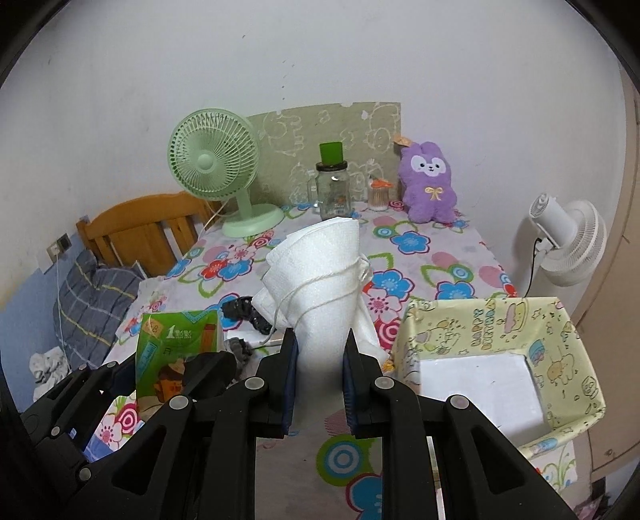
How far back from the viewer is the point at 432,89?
17.59 inches

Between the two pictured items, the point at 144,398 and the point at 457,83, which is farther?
the point at 457,83

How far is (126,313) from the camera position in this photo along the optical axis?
27.66 inches

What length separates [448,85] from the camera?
0.43 metres

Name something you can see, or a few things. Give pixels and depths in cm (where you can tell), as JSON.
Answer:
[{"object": "white fan", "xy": [568, 248]}, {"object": "yellow cartoon-print box", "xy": [496, 320], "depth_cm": 20.3}]

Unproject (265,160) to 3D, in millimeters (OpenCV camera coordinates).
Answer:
(-148, -322, 634)

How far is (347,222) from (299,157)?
58.7cm

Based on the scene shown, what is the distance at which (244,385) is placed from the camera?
75mm

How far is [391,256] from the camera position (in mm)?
441

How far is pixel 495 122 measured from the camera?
1.488ft

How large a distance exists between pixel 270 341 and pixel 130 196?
35.08 inches

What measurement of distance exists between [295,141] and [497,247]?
0.73 m

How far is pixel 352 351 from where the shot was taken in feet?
0.32

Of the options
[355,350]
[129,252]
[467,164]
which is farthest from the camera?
[129,252]

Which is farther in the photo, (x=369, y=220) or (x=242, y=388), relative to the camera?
(x=369, y=220)

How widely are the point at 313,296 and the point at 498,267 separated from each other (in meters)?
0.44

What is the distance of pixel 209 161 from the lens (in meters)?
0.42

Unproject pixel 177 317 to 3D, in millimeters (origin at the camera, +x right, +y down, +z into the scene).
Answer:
(-84, 26, 129)
